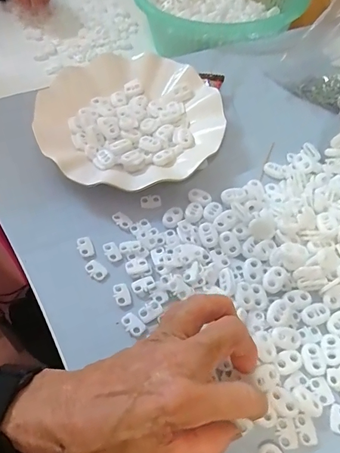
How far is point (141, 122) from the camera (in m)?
0.379
